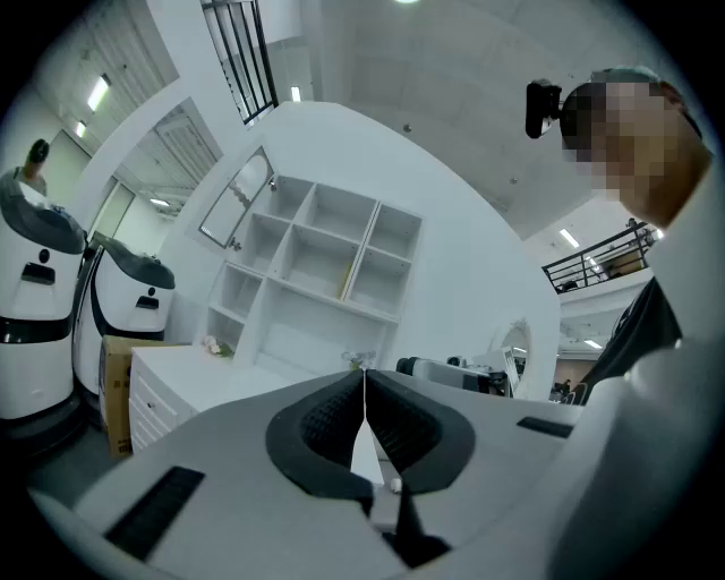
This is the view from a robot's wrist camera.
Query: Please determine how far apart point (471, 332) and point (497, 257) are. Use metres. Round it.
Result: approx. 0.7 m
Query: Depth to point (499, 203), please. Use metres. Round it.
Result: approx. 3.7 m
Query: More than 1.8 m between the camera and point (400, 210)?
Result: nope
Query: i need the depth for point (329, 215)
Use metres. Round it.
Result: approx. 1.2 m
